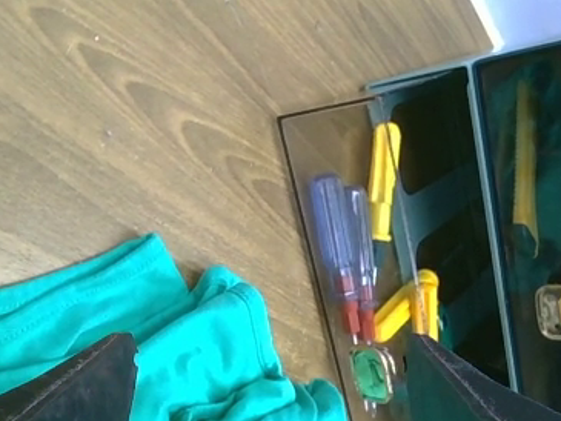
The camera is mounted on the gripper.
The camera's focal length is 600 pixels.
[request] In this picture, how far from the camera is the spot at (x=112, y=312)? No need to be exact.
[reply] 27 centimetres
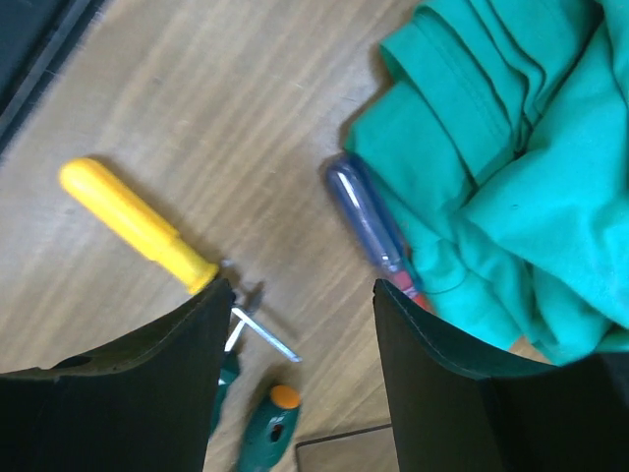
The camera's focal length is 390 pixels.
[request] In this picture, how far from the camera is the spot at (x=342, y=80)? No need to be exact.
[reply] 19 centimetres
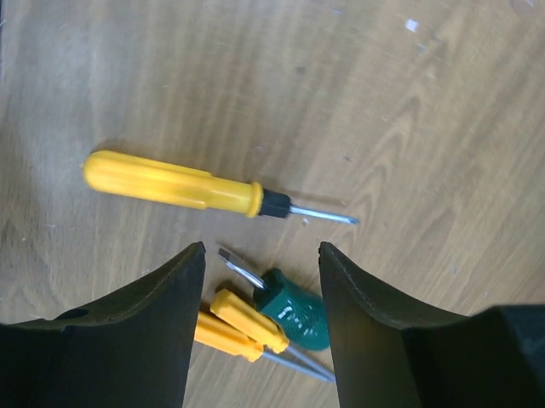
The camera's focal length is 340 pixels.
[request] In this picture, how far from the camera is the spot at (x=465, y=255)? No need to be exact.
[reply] 25 centimetres
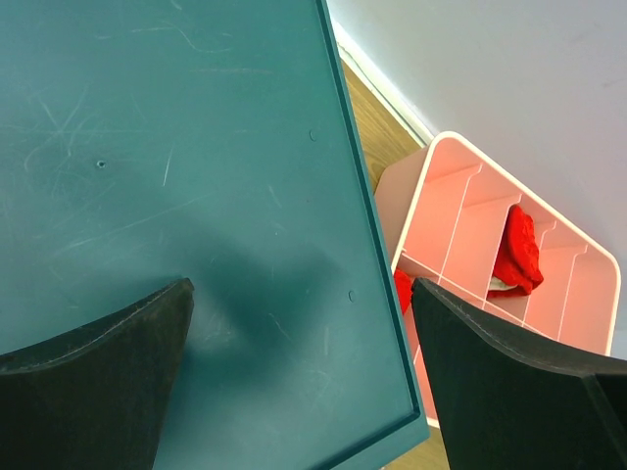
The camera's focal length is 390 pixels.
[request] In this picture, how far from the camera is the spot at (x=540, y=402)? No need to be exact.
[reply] 6 centimetres
